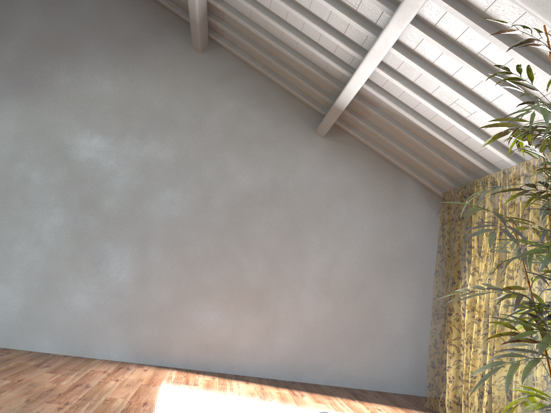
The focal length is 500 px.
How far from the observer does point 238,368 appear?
6227mm

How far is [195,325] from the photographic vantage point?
624cm

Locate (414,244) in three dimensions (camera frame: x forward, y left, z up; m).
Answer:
(6.71, -1.86, -0.51)

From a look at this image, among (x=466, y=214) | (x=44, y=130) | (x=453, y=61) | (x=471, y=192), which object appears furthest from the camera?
(x=471, y=192)

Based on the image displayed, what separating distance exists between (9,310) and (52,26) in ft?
12.1

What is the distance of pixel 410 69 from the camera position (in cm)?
469

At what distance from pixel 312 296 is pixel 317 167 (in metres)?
1.70

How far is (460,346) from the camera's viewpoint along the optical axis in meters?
21.7

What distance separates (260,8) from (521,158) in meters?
3.05

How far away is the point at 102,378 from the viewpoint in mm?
5076

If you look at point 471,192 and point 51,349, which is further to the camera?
point 471,192

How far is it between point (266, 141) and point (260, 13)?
71.6 inches

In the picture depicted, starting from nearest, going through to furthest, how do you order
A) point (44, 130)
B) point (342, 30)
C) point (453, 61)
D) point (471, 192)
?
point (453, 61), point (342, 30), point (44, 130), point (471, 192)

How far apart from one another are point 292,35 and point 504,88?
226 cm

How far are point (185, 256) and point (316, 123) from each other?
8.16 ft

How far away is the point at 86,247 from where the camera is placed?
622 cm

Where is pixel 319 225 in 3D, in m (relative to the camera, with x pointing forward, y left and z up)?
(6.60, -0.57, -0.26)

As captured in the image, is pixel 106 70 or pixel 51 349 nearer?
pixel 51 349

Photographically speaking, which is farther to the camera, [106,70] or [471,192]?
[471,192]

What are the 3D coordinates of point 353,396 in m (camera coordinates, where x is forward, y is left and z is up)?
(5.82, -0.90, -2.21)

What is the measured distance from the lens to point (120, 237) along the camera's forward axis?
20.6ft

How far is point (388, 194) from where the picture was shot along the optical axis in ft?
22.2

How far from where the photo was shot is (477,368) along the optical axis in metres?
23.0
